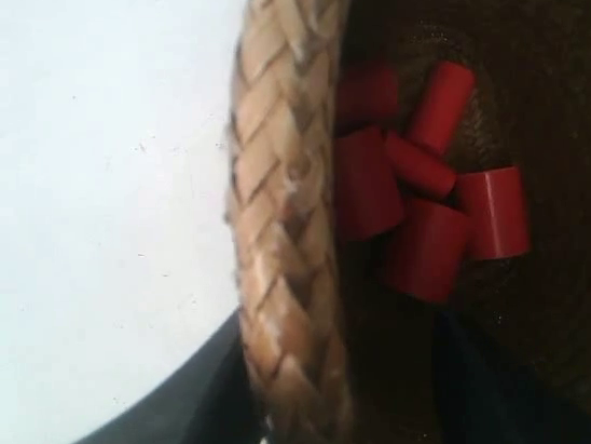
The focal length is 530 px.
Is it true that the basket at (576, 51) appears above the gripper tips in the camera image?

Yes.

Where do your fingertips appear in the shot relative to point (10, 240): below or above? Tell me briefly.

In the shot, the fingertips are below point (10, 240).

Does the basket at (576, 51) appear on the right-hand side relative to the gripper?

yes

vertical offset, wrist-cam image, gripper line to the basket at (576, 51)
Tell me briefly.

Nudge it 4.7 centimeters up.

